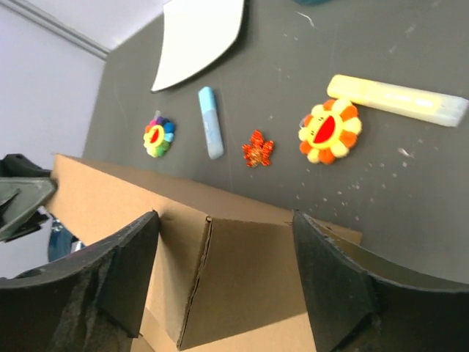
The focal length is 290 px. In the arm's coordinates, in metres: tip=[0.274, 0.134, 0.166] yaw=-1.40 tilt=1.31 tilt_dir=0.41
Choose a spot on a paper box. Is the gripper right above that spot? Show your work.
Paper box: pixel (225, 280)
Spot straight below the gripper: (227, 217)
Error right in the picture ≈ 0.005 m
Error up in the picture ≈ -0.031 m
Picture right, in the arm's axes = (cos(yaw), sin(yaw)) = (cos(-1.40), sin(-1.40)) = (0.170, -0.985)
Picture up, in the arm's axes = (-sin(yaw), cos(yaw)) = (0.985, 0.170)
Move = error right × picture right + error up × picture up = 0.005 × (0.170, -0.985) + (-0.031) × (0.985, 0.170) = (-0.030, -0.010) m
Target = tip + move = (0.274, 0.134) + (-0.030, -0.010) = (0.244, 0.124) m
Length of the move = √((-0.030)² + (-0.010)²) = 0.032 m
Lined up (within 0.02 m)? 0.032 ≥ 0.02, so no
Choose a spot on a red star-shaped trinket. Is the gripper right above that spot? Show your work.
Red star-shaped trinket: pixel (258, 152)
Spot straight below the gripper: (227, 217)
Error right in the picture ≈ -0.086 m (as if seen from straight overhead; perspective puts the point's pixel right of the landing spot)
Error up in the picture ≈ 0.115 m
Picture right, in the arm's axes = (cos(yaw), sin(yaw)) = (cos(-1.40), sin(-1.40)) = (0.170, -0.985)
Picture up, in the arm's axes = (-sin(yaw), cos(yaw)) = (0.985, 0.170)
Move = error right × picture right + error up × picture up = -0.086 × (0.170, -0.985) + 0.115 × (0.985, 0.170) = (0.099, 0.104) m
Target = tip + move = (0.274, 0.134) + (0.099, 0.104) = (0.373, 0.238) m
Length of the move = √(0.099² + 0.104²) = 0.144 m
Lined up (within 0.02 m)? 0.144 ≥ 0.02, so no
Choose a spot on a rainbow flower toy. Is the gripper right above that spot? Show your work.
Rainbow flower toy: pixel (158, 136)
Spot straight below the gripper: (227, 217)
Error right in the picture ≈ -0.290 m
Error up in the picture ≈ 0.204 m
Picture right, in the arm's axes = (cos(yaw), sin(yaw)) = (cos(-1.40), sin(-1.40)) = (0.170, -0.985)
Picture up, in the arm's axes = (-sin(yaw), cos(yaw)) = (0.985, 0.170)
Move = error right × picture right + error up × picture up = -0.290 × (0.170, -0.985) + 0.204 × (0.985, 0.170) = (0.152, 0.320) m
Target = tip + move = (0.274, 0.134) + (0.152, 0.320) = (0.426, 0.454) m
Length of the move = √(0.152² + 0.320²) = 0.354 m
Lined up (within 0.02 m)? 0.354 ≥ 0.02, so no
